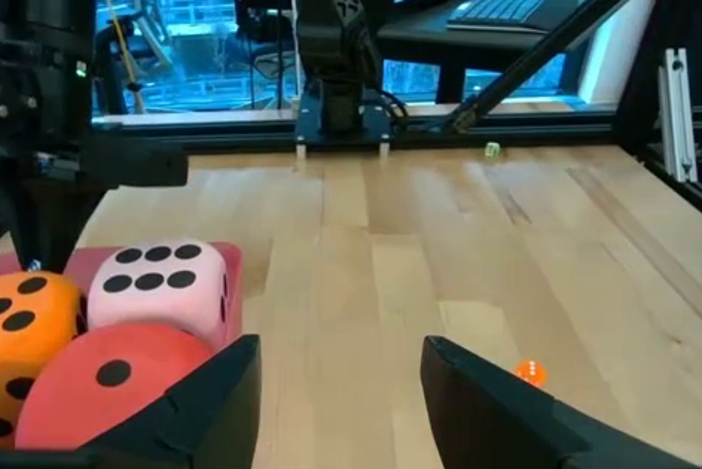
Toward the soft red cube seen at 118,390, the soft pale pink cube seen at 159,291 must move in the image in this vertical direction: down.
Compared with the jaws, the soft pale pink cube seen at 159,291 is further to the left in the image.
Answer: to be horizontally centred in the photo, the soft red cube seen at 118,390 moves right.
